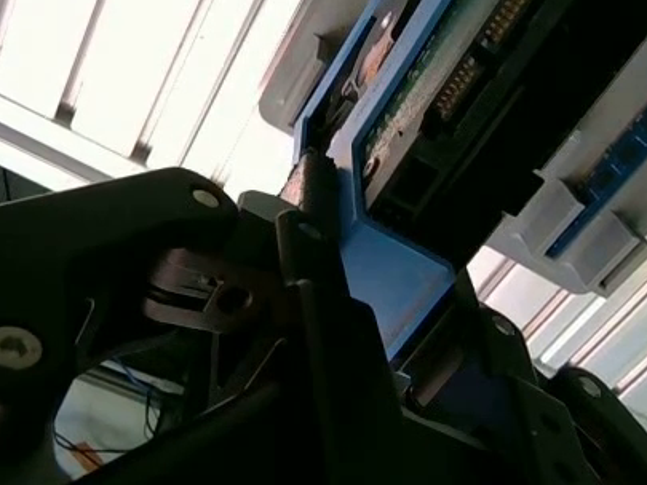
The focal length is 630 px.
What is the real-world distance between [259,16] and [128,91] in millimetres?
73

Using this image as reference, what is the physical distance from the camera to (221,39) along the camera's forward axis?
11.46 inches

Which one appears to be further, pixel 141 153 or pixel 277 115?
pixel 141 153

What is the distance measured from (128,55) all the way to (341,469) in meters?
0.270

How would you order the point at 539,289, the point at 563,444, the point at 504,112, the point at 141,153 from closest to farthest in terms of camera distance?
the point at 563,444, the point at 504,112, the point at 141,153, the point at 539,289

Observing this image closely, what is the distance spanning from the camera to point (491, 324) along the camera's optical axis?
0.122m

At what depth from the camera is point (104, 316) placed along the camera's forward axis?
0.321 feet

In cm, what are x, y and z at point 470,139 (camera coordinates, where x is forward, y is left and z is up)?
(11.8, -2.7, 1.9)

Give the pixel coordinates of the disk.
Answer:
(454, 48)

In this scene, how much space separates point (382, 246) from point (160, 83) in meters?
0.210

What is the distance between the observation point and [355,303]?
0.097m

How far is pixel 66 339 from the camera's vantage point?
73 millimetres

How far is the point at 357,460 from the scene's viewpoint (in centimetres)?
7.0

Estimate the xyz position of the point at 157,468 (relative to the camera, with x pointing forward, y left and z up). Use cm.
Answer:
(6.5, 1.7, -2.4)

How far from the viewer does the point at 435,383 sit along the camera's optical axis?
0.123 m

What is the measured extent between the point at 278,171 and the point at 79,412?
1.191m

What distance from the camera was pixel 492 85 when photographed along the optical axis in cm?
11.3

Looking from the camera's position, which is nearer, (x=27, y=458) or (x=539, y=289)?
(x=27, y=458)
